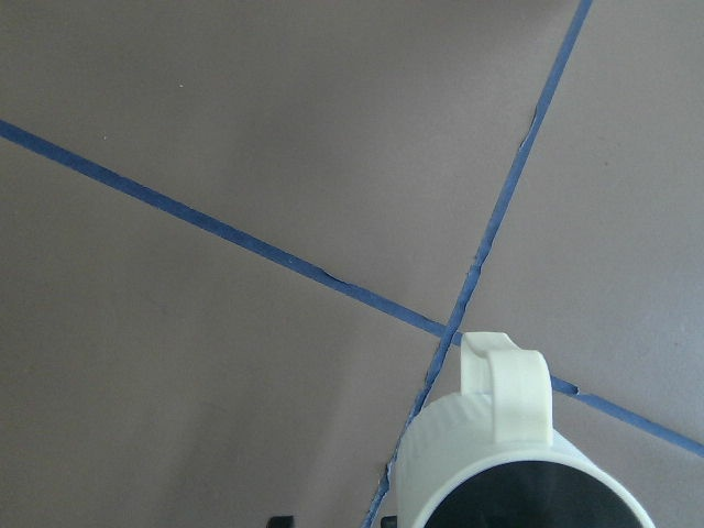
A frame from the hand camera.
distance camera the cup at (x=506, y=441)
approximately 7.0 in
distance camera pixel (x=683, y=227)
approximately 17.6 in
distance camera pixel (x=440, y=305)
approximately 15.6 in
